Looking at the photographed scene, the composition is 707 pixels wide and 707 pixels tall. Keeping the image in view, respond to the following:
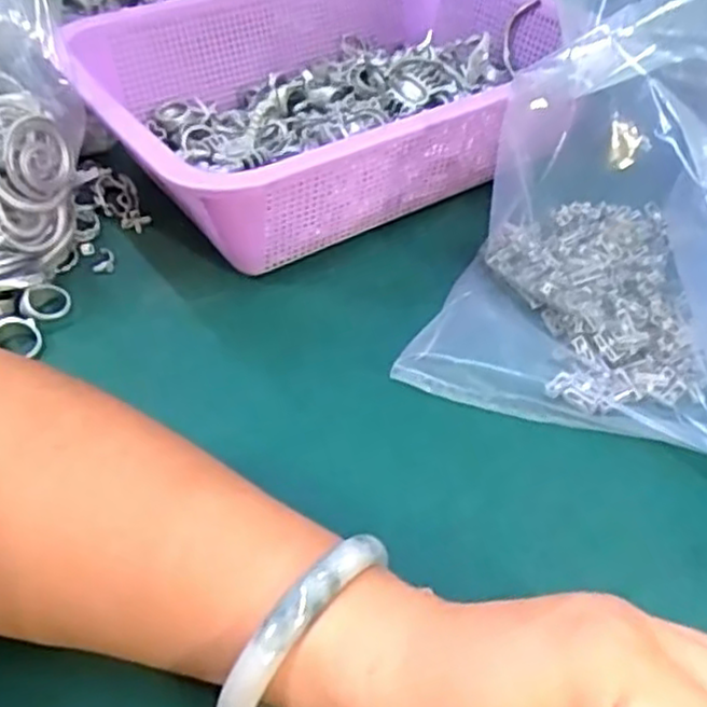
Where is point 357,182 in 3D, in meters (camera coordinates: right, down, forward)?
(0.002, -0.089, 0.404)

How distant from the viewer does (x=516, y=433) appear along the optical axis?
34.1 centimetres

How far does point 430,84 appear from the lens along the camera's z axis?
1.570 ft

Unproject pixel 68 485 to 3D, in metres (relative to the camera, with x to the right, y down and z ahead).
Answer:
(-0.085, 0.039, 0.243)

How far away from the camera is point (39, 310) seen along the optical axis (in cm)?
39.5

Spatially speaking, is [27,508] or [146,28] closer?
[27,508]

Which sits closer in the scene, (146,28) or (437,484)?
(437,484)

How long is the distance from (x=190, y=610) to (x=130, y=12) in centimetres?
38.2

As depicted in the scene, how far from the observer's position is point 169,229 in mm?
455

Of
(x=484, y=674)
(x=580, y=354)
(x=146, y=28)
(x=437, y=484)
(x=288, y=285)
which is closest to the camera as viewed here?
(x=484, y=674)

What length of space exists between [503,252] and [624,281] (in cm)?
6.4

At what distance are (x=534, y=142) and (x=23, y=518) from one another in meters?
0.306

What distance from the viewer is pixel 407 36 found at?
0.578m

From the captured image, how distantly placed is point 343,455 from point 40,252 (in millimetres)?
190

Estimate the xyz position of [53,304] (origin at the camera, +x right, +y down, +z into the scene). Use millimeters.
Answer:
(-149, -25, 399)

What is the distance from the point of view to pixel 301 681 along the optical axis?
0.689ft

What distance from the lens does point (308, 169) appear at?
0.360 m

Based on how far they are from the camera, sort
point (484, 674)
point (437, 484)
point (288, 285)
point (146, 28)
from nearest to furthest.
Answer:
point (484, 674) → point (437, 484) → point (288, 285) → point (146, 28)

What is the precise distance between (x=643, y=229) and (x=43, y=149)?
30.5 centimetres

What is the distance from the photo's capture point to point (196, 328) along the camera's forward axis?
0.394 meters

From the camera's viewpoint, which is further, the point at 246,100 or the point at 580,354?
the point at 246,100

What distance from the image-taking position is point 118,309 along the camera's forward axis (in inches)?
16.09

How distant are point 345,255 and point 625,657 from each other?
0.976ft
